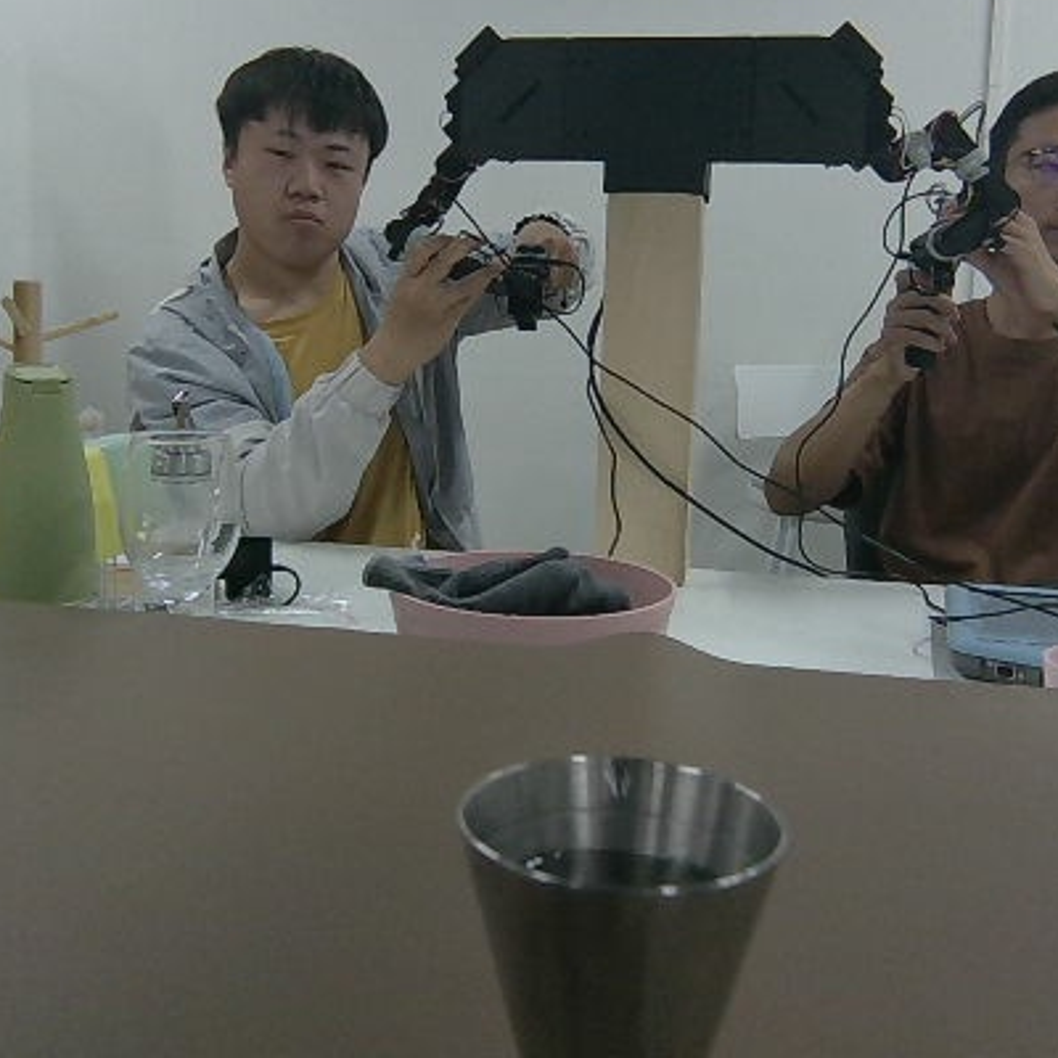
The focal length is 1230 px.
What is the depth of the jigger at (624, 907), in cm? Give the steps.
Physical size ~ 4.0 cm
Edge pixels: (480, 907), (760, 907)
Size in the image = 760 - 480 = 280 px
Distance from the camera = focal length * physical size / size in the image = 1230 * 4.0 / 280 = 17.6 cm
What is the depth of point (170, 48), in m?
2.636
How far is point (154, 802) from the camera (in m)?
0.451
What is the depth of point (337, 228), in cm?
145.5
